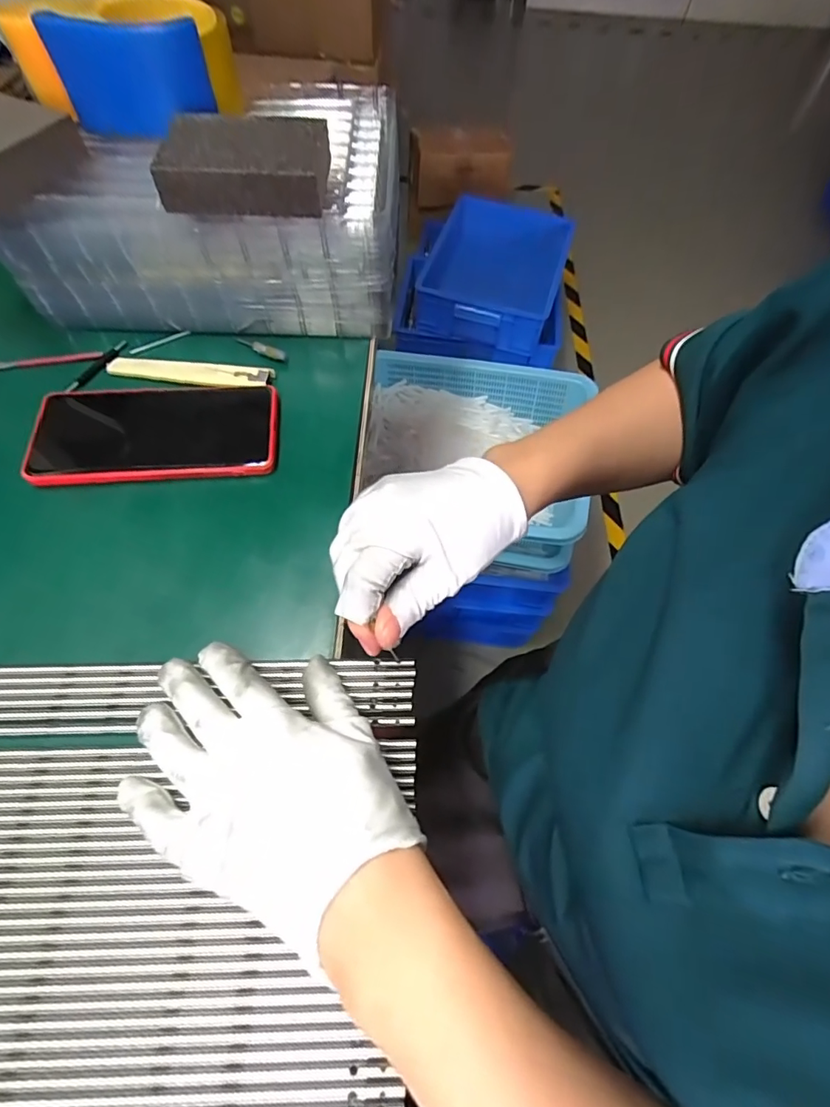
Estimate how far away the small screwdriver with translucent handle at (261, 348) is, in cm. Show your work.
Edges: (235, 339), (287, 359)
Actual size ≈ 4.5 cm
Apparent size = √((287 - 235)² + (359 - 339)²) = 56 px
Focal length ≈ 510 px
Depth = focal length · actual size / apparent size = 510 · 4.5 / 56 = 41.0 cm
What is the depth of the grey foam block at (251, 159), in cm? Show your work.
Edges: (150, 165), (329, 169)
Actual size ≈ 11.6 cm
Apparent size = √((329 - 150)² + (169 - 165)²) = 179 px
Depth = focal length · actual size / apparent size = 510 · 11.6 / 179 = 33.1 cm
